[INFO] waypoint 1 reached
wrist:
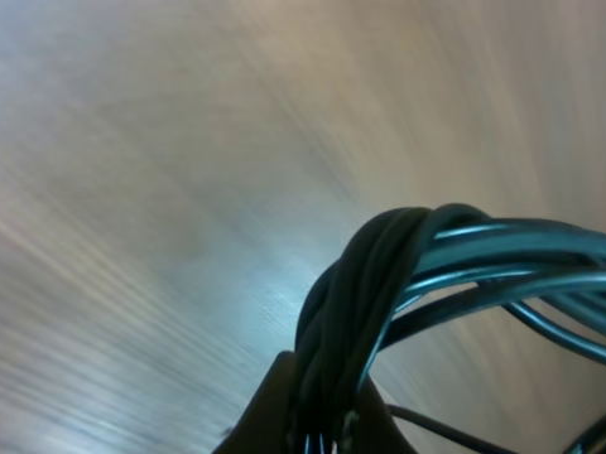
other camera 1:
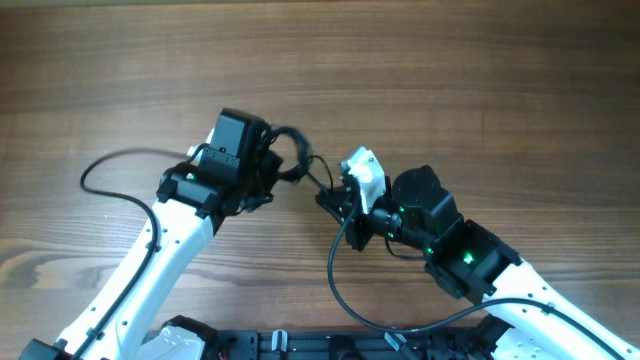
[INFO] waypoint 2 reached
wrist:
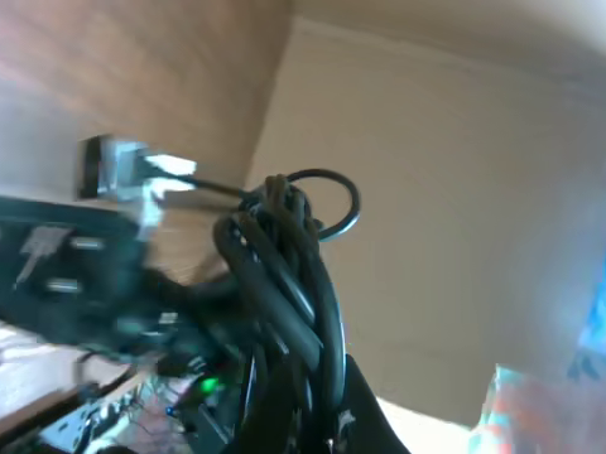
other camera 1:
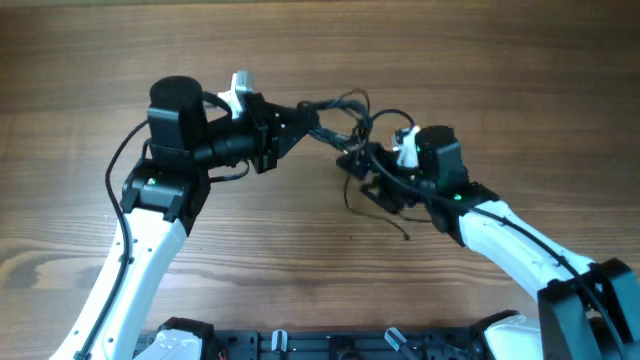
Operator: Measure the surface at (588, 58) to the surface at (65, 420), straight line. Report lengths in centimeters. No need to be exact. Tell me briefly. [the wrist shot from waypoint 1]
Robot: Straight line: 46 centimetres.
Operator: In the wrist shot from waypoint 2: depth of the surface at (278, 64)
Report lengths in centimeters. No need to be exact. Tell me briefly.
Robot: 92 centimetres from the camera.
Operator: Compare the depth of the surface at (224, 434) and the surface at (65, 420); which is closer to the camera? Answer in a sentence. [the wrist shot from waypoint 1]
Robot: Pretty sure it's the surface at (65, 420).
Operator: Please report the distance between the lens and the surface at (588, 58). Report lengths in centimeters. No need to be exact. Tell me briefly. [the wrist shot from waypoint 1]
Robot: Roughly 33 centimetres.
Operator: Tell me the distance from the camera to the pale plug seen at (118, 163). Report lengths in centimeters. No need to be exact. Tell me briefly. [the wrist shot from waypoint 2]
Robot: About 26 centimetres from the camera.
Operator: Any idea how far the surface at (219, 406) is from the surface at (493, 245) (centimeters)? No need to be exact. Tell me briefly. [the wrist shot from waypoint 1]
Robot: Just about 25 centimetres.
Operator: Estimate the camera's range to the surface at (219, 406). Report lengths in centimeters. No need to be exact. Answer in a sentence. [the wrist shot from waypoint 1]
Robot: The depth is 27 centimetres.
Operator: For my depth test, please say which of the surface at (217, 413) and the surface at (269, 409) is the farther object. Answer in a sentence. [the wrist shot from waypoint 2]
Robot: That would be the surface at (217, 413).
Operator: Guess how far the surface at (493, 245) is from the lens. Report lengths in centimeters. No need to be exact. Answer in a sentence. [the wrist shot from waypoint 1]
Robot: That's 8 centimetres.
